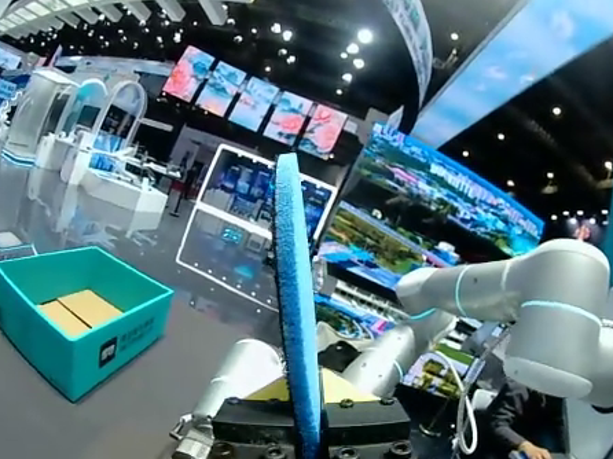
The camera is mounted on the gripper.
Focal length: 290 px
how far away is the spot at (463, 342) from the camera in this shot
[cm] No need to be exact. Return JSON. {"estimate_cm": 211}
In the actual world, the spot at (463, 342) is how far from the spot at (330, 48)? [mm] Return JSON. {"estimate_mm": 5826}
